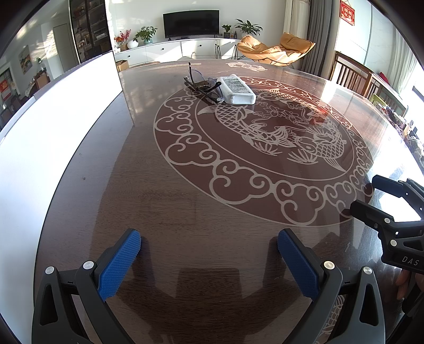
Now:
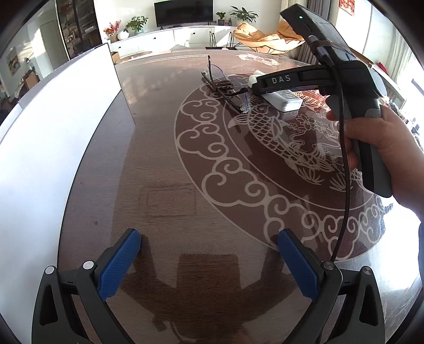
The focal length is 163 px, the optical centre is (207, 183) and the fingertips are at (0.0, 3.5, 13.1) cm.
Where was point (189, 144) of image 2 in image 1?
[164, 126]
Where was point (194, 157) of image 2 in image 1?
[165, 134]
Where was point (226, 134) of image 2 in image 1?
[195, 118]
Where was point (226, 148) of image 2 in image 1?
[192, 127]
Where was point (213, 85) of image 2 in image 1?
[193, 86]
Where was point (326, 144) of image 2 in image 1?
[291, 127]
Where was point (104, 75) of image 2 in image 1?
[105, 81]
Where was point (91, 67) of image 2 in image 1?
[96, 72]
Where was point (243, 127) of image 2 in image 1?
[210, 114]
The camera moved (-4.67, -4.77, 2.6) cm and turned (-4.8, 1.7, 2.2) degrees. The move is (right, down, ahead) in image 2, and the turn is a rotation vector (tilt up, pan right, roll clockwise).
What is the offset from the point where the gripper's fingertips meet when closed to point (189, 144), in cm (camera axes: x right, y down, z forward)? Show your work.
Match in image 1: (164, 126)
Lens distortion: too large to triangulate
Depth ≈ 16.0 cm
Right of the camera = (x − centre x) × depth ÷ focal length = (189 − 207) × 16.0 ÷ 163 = -1.8 cm
Down from the camera = (y − centre y) × depth ÷ focal length = (144 − 183) × 16.0 ÷ 163 = -3.8 cm
Offset = (right, down, depth) − fingertips = (-1.8, -3.8, 16.0) − (0.0, 3.5, 13.1) = (-1.8, -7.3, 2.9) cm
Between the fingers? no
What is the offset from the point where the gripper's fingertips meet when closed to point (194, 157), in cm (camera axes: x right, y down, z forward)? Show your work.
Match in image 1: (165, 134)
Lens distortion: too large to triangulate
Depth ≈ 15.2 cm
Right of the camera = (x − centre x) × depth ÷ focal length = (194 − 207) × 15.2 ÷ 163 = -1.2 cm
Down from the camera = (y − centre y) × depth ÷ focal length = (157 − 183) × 15.2 ÷ 163 = -2.4 cm
Offset = (right, down, depth) − fingertips = (-1.2, -2.4, 15.2) − (0.0, 3.5, 13.1) = (-1.2, -5.9, 2.1) cm
Between the fingers? no
